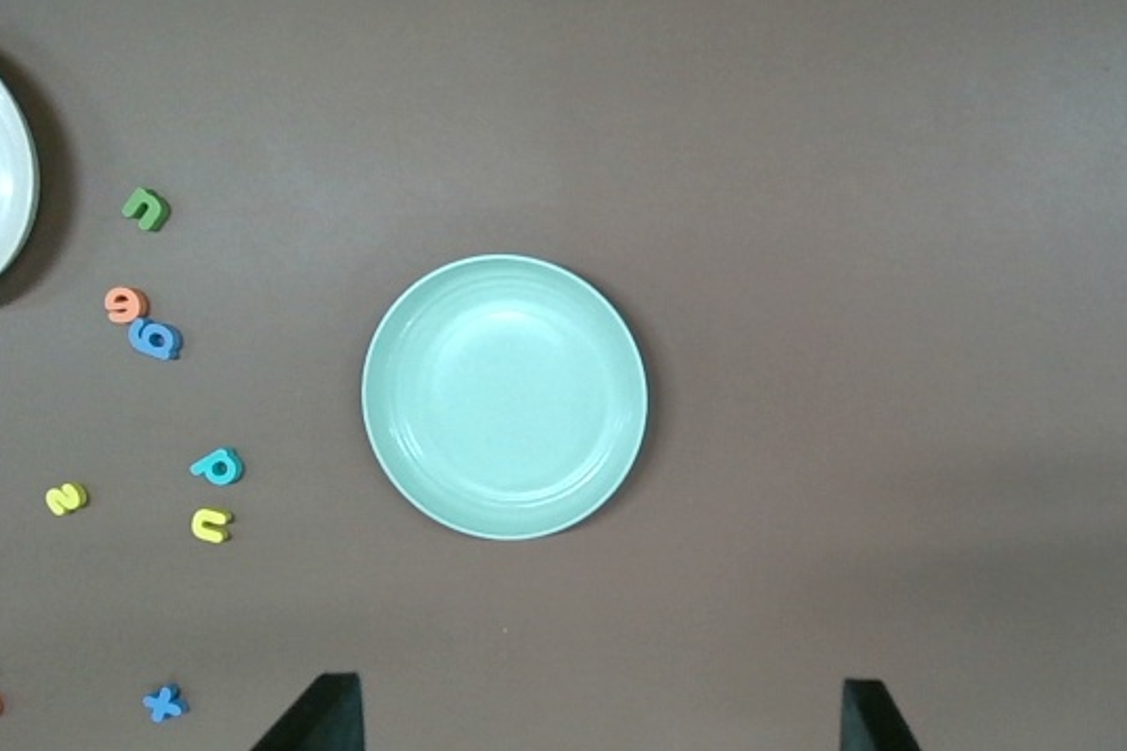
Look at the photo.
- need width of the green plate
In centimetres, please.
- 19.9 centimeters.
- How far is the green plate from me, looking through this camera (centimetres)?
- 58.2 centimeters.
